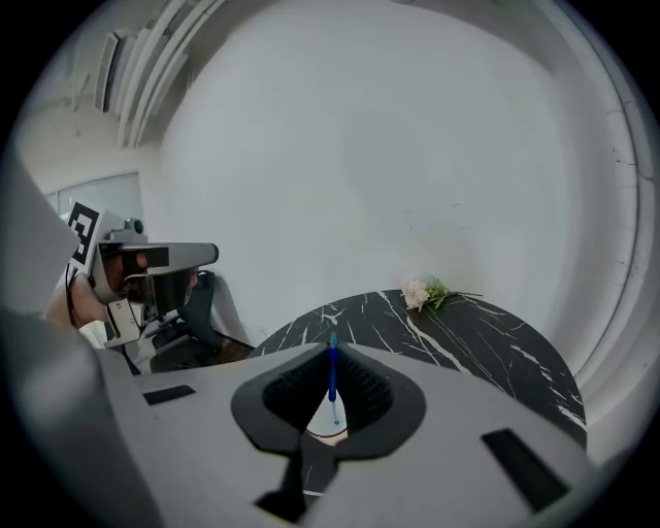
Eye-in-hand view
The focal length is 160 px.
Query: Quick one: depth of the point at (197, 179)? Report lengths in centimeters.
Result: 86.1 cm
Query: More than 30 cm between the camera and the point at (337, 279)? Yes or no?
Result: Yes
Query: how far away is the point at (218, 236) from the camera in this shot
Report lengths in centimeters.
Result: 95.8 cm
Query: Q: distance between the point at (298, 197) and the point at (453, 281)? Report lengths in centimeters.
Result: 70.4 cm
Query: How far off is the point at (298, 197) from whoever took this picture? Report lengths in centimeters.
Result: 62.4 cm
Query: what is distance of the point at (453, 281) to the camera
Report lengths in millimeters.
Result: 496 mm
